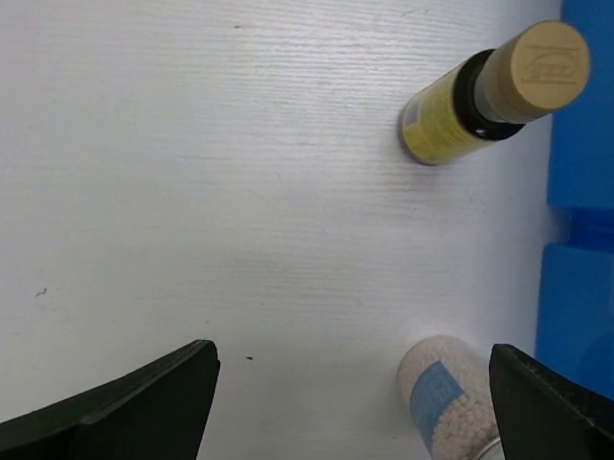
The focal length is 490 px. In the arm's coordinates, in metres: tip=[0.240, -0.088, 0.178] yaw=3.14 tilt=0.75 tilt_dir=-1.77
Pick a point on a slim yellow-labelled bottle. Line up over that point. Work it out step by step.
Slim yellow-labelled bottle: at (507, 86)
Spot straight below the gripper: (316, 284)
Gap right in the image ~ 0.055 m
Gap up in the image ~ 0.084 m
Image right, in the arm's axes = (cos(yaw), sin(yaw)) = (cos(3.14), sin(3.14)) = (-1.000, 0.002)
Image up, in the arm's axes = (-sin(yaw), cos(yaw)) = (-0.002, -1.000)
Move = gap right * image right + gap up * image up = 0.055 * (-1.000, 0.002) + 0.084 * (-0.002, -1.000) = (-0.055, -0.084) m
Target = tip + move = (0.240, -0.088) + (-0.055, -0.084) = (0.185, -0.172) m
Length of the move = sqrt((-0.055)**2 + (-0.084)**2) = 0.100 m
Lined up before moving (within 0.02 m)? 0.100 >= 0.02, so no
